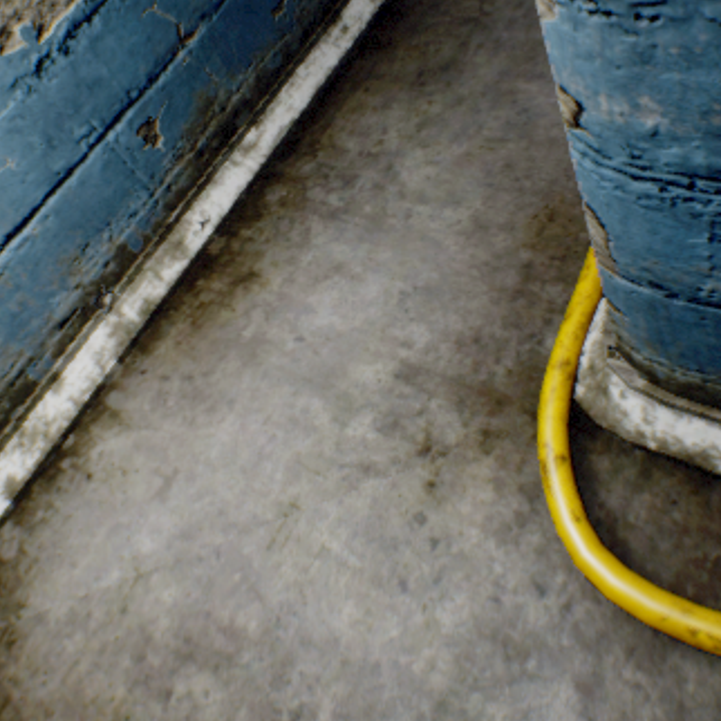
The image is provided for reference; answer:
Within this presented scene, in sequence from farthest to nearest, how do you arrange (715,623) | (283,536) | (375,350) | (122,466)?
(122,466) → (375,350) → (283,536) → (715,623)

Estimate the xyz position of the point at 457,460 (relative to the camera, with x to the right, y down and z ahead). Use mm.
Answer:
(263, 251, 2041)

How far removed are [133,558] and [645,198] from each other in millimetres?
1819

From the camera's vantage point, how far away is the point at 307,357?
2.39 metres

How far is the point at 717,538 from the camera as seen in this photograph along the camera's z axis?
1.73 meters

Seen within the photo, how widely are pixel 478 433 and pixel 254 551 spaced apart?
28.1 inches

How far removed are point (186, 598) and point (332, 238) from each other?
1.26 m

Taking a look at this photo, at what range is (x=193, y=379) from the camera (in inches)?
99.7

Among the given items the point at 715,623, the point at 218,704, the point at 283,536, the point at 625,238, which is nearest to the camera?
the point at 625,238

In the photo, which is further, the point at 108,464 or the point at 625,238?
the point at 108,464

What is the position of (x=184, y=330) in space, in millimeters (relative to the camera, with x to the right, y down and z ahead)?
(-654, -130, 2664)

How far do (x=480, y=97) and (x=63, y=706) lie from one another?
2396 millimetres

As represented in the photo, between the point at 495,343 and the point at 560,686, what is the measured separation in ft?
2.85

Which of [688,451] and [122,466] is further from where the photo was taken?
[122,466]

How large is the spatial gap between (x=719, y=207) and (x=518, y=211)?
1303mm

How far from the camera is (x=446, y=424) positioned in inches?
82.7

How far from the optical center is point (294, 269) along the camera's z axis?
2.61 m

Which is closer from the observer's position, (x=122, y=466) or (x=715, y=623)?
(x=715, y=623)

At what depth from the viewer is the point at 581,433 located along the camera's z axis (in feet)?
6.39

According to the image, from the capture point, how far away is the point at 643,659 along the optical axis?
168 cm

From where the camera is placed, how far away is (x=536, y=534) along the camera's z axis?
1880mm

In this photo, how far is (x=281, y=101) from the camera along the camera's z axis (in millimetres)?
2956

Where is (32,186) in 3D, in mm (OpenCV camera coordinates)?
(-1077, -576, 2261)
